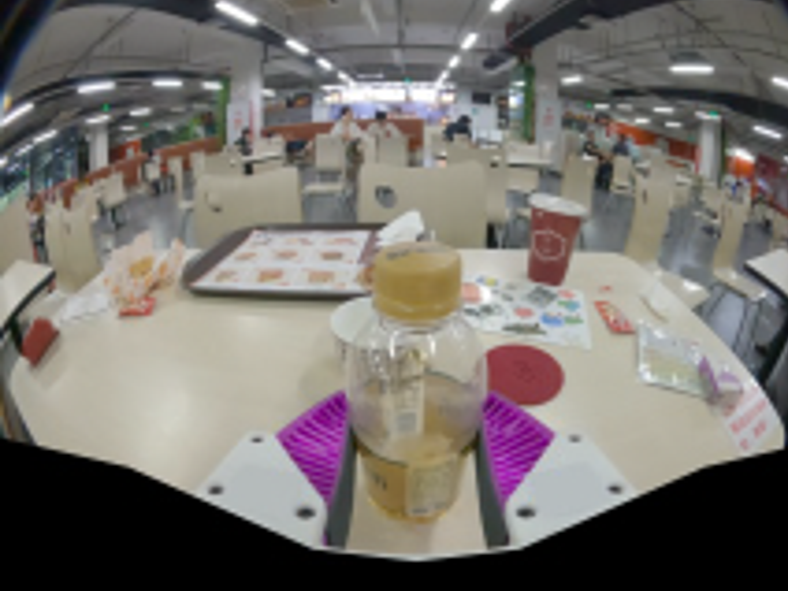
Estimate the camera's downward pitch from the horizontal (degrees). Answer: 31
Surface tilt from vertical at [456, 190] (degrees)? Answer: 18
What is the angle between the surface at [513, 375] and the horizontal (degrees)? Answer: 1
